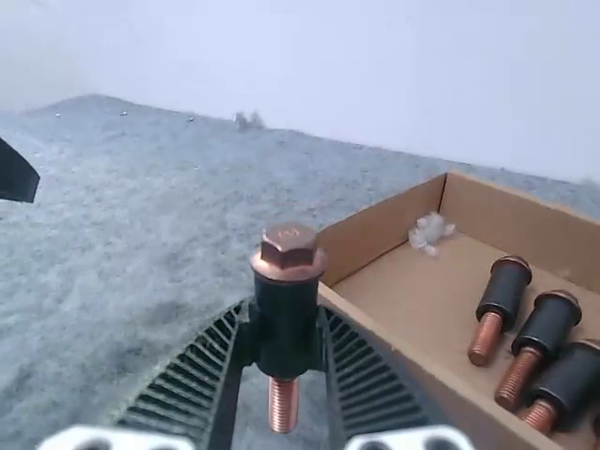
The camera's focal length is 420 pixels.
Tell me if pixel (x=90, y=357) is beyond 360 millimeters from the camera. True or false?
=> False
Tell me if pixel (x=149, y=112) is beyond 870 millimeters from the camera. True or false?
=> False
Tell me if the small white scrap located at (x=430, y=231) is beyond 460 millimeters from the camera. True or false?
=> False
Tell me if the cardboard box located at (x=375, y=231) is beyond 570 millimeters from the camera. True or false?
=> False
